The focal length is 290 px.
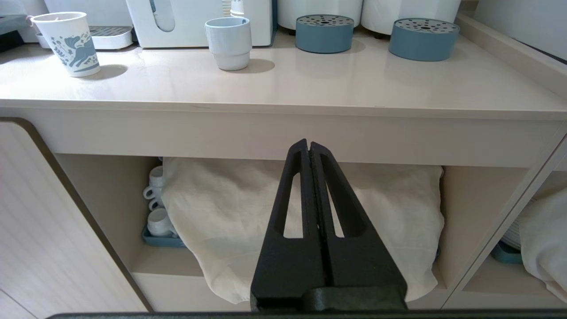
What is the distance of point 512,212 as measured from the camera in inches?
20.48

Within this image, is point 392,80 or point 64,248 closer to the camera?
point 392,80

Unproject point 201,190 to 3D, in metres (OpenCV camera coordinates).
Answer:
(-0.209, 0.072, 0.721)

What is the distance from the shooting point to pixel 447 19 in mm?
605

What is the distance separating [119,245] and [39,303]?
0.43 metres

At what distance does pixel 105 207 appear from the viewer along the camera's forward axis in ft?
2.10

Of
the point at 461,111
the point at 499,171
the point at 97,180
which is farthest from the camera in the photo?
the point at 97,180

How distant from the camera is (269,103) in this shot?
1.340 ft

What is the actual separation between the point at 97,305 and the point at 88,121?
0.66 meters

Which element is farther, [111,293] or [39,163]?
[111,293]

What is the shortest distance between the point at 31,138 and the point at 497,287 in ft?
3.34

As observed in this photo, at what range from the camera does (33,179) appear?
520mm

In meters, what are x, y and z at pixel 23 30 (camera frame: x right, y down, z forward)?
(-0.567, -0.283, 0.626)

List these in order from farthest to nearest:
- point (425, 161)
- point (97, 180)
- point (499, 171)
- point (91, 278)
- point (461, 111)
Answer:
point (91, 278), point (97, 180), point (499, 171), point (425, 161), point (461, 111)

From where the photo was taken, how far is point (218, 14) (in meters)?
0.57

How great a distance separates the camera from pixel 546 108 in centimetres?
39.1

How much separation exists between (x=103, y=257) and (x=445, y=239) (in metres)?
0.82

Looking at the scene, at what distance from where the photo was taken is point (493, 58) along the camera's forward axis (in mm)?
547

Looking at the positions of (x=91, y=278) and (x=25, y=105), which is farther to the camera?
(x=91, y=278)

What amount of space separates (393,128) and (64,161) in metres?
0.57

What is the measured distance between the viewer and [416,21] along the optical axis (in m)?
0.58

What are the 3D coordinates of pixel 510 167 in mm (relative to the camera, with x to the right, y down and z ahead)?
(389, 11, 497)

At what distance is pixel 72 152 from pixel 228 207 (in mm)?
341
